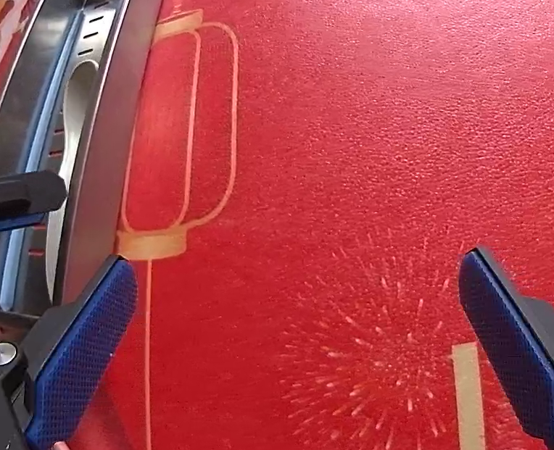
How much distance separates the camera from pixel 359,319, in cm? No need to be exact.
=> I'd say 17 cm.
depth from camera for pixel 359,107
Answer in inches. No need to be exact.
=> 8 in.
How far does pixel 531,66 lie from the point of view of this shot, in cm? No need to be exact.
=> Pixel 531,66 sits about 18 cm away.
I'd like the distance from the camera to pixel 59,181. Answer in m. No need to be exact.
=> I'd say 0.18 m.
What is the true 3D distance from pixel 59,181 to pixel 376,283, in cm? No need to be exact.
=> Around 14 cm.
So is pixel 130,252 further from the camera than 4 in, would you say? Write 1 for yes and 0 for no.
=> 1
